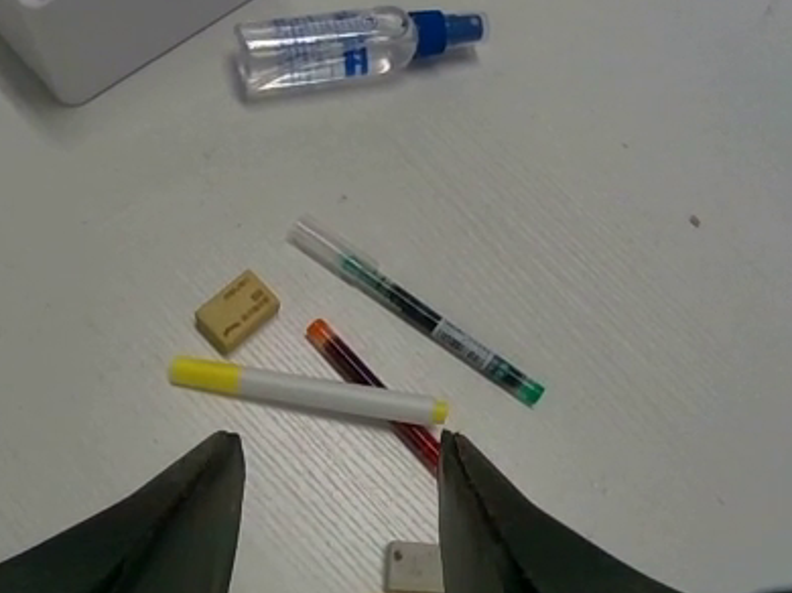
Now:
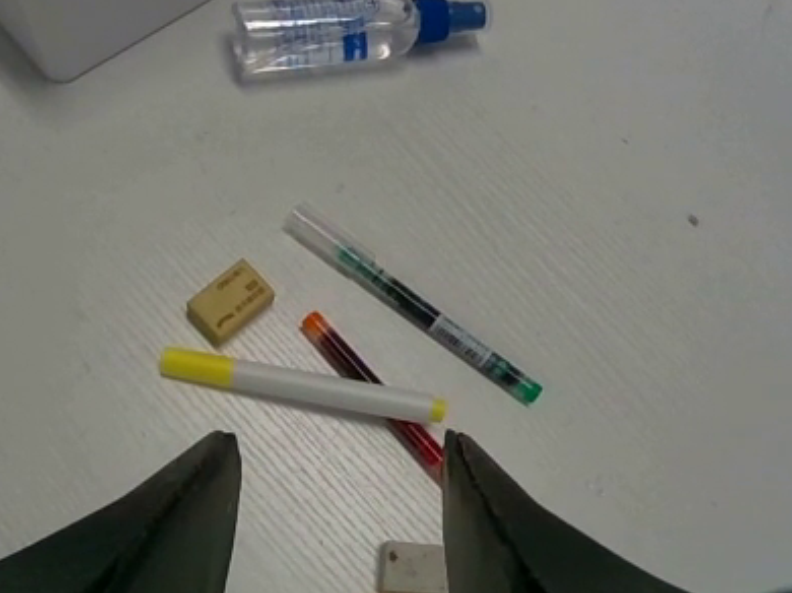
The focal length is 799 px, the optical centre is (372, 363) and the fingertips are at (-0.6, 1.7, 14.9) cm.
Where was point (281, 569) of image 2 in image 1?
[289, 569]
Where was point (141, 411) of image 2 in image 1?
[152, 418]
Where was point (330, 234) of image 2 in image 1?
[333, 244]
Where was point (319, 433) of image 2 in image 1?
[325, 437]
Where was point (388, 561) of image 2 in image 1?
[394, 561]
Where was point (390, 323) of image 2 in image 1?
[394, 329]
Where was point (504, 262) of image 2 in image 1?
[505, 267]
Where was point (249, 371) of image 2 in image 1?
[256, 378]
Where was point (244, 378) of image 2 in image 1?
[251, 385]
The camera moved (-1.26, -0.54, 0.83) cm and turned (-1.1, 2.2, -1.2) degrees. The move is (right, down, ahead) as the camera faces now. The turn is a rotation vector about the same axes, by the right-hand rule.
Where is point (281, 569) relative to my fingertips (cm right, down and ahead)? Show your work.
Match in image 1: (289, 569)
Lens distortion: small
Without the rotation = (289, 569) rotated by (1.1, -2.2, 1.2) degrees = (254, 552)
Parallax in x = 254 − 281 = -27 px
Pixels from centre = 254 − 372 = -118 px
Depth = (focal length × move right − pixels from centre × move ahead) ÷ parallax = (799 × (-1.26) − (-118) × 0.83) ÷ (-27) = (-1006.74 − (-97.94)) ÷ (-27) = -908.8 ÷ (-27) = 33.7 cm
Right of the camera = (x − centre x) × depth ÷ focal length = (281 − 372) × 33.7 ÷ 799 = -3.8 cm
Down from the camera = (y − centre y) × depth ÷ focal length = (569 − 363) × 33.7 ÷ 799 = 8.7 cm
Offset = (right, down, depth) − fingertips = (-3.8, 8.7, 33.7) − (-0.6, 1.7, 14.9) = (-3.2, 7.0, 18.8) cm
Between the fingers? no
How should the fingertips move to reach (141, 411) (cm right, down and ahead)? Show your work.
Match in image 1: (152, 418)
Lens distortion: small
Without the rotation = (152, 418) rotated by (1.1, -2.2, 1.2) degrees = (118, 398)
Parallax in x = 118 − 141 = -23 px
Pixels from centre = 118 − 372 = -254 px
Depth = (focal length × move right − pixels from centre × move ahead) ÷ parallax = (799 × (-1.26) − (-254) × 0.83) ÷ (-23) = (-1006.74 − (-210.82)) ÷ (-23) = -795.92 ÷ (-23) = 34.6 cm
Right of the camera = (x − centre x) × depth ÷ focal length = (141 − 372) × 34.6 ÷ 799 = -10.0 cm
Down from the camera = (y − centre y) × depth ÷ focal length = (411 − 363) × 34.6 ÷ 799 = 2.1 cm
Offset = (right, down, depth) − fingertips = (-10.0, 2.1, 34.6) − (-0.6, 1.7, 14.9) = (-9.4, 0.4, 19.7) cm
Between the fingers? no
